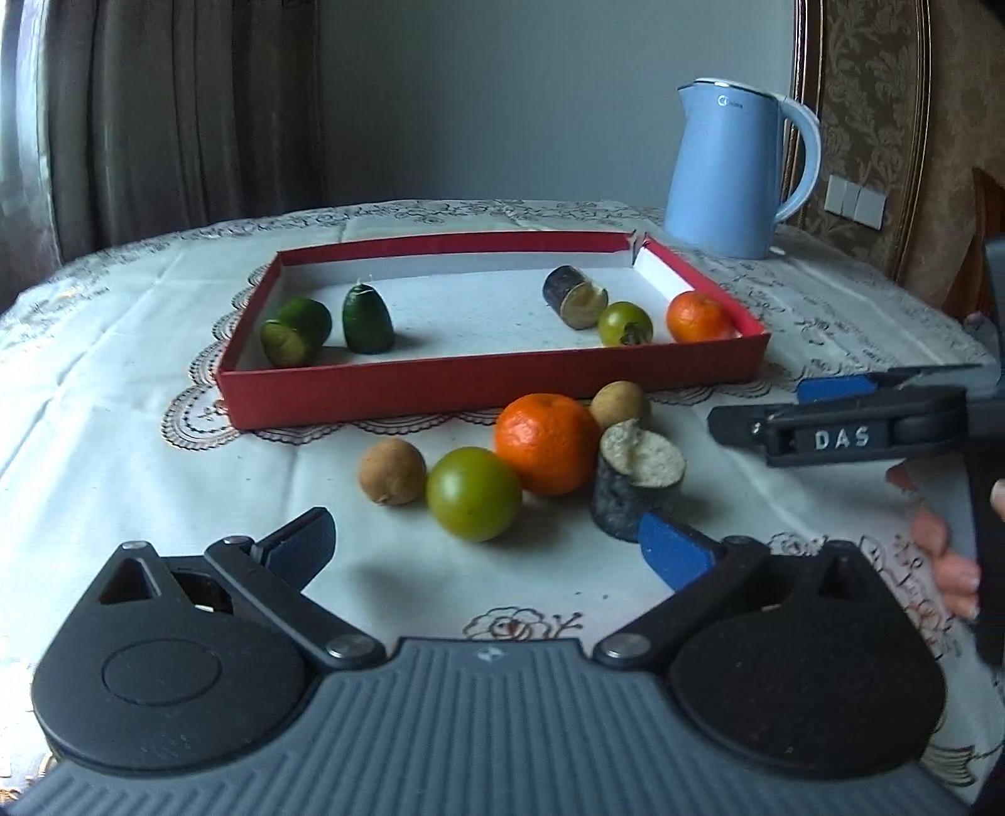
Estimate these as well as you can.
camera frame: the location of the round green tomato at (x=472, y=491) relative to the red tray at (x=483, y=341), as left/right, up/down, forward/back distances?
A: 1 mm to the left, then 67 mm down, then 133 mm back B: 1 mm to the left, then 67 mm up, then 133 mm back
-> A
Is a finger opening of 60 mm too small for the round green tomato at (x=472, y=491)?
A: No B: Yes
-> A
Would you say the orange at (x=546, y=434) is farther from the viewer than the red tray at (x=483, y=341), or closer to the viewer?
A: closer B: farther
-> A
